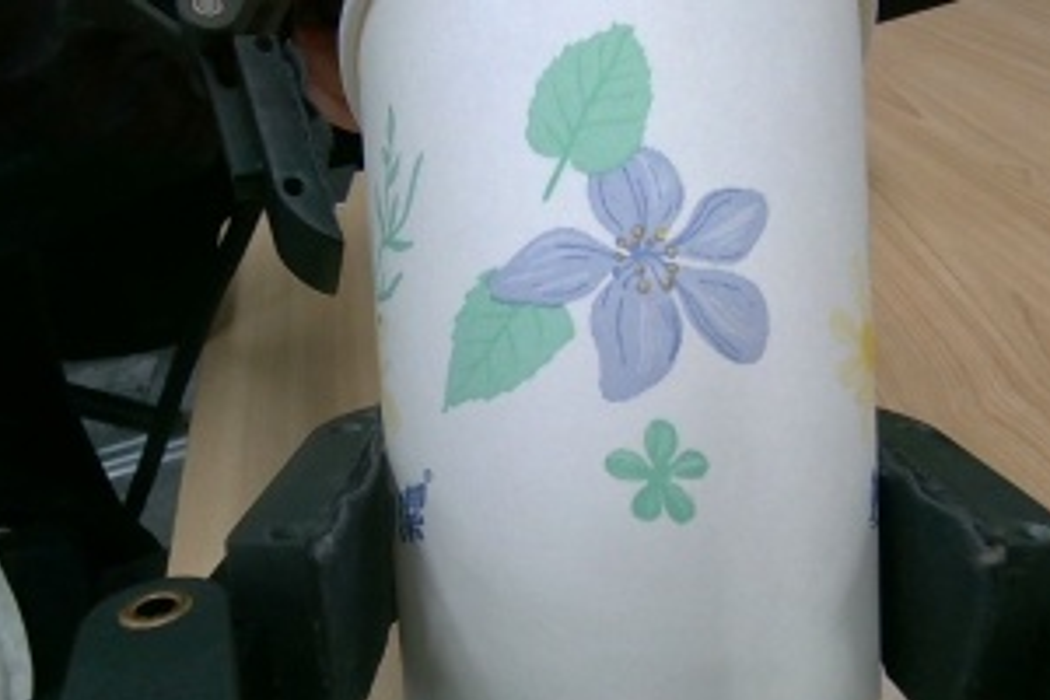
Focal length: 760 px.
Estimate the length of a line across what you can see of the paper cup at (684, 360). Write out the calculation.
True size ≈ 5.2 cm
Opposite edges: (381, 373), (871, 352)
Size in the image = sqrt((871 - 381)^2 + (373 - 352)^2) = 490 px
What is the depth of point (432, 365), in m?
0.077
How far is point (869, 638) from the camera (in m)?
0.078
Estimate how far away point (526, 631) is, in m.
0.073
